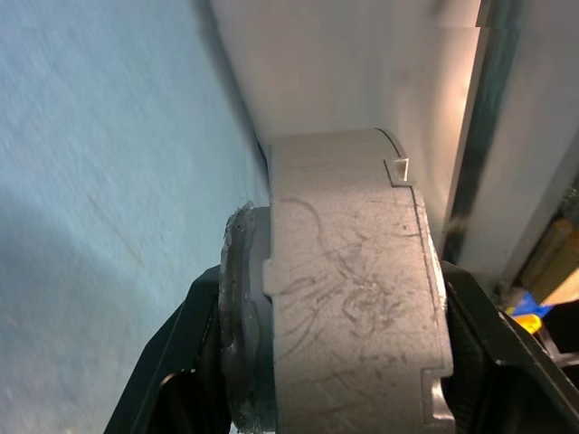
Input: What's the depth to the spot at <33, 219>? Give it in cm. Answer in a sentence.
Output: Looking through the camera, the spot at <33, 219> is about 14.5 centimeters away.
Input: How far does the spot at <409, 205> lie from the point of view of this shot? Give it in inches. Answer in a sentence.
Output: The estimated depth of the spot at <409, 205> from the camera is 2.8 inches.
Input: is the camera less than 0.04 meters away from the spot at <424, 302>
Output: no
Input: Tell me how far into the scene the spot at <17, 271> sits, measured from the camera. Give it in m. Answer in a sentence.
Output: The distance between the lens and the spot at <17, 271> is 0.132 meters.
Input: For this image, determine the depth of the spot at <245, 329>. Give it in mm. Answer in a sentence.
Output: The depth of the spot at <245, 329> is 70 millimeters.
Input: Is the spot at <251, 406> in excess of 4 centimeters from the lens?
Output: yes
